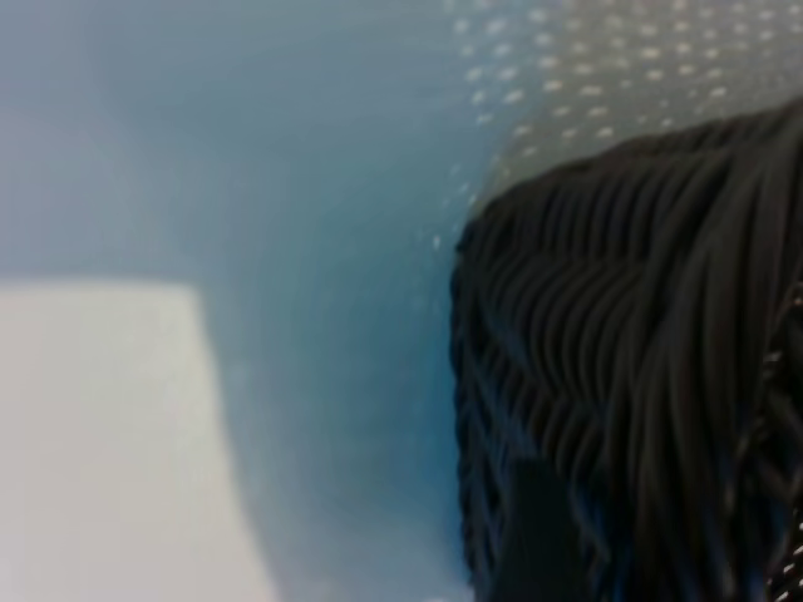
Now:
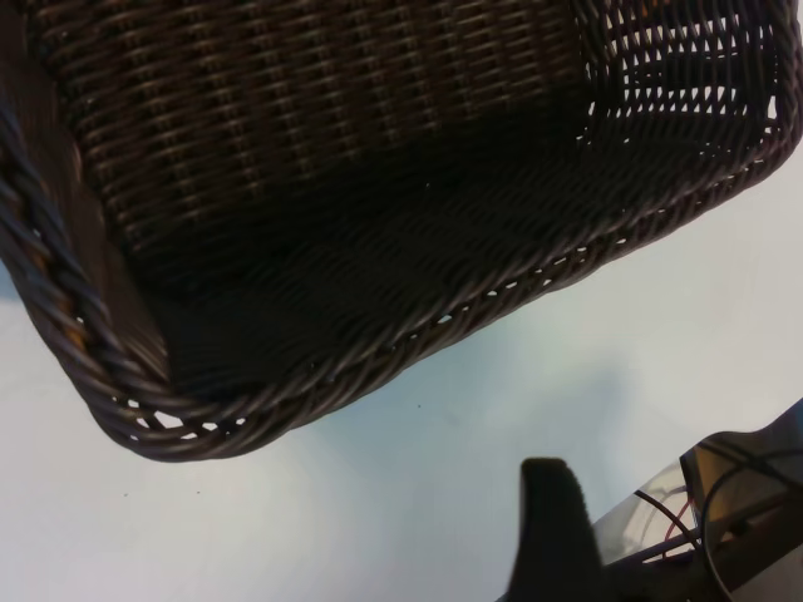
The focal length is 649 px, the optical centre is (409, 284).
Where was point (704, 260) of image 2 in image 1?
out of view
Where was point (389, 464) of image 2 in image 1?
out of view
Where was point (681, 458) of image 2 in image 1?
out of view
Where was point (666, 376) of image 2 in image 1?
out of view
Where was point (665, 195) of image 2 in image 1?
out of view
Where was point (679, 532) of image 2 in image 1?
out of view
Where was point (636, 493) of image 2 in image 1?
out of view
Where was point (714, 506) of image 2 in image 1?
out of view
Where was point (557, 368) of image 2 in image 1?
out of view
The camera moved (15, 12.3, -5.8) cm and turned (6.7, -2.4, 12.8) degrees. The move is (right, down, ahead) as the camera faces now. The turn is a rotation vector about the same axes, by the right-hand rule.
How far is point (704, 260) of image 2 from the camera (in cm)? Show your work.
Same point in image 1: out of view, so can't triangulate
Depth by eye ≈ 33.9 cm
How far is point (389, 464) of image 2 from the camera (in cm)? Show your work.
Same point in image 1: out of view, so can't triangulate
Depth by eye ≈ 25.2 cm
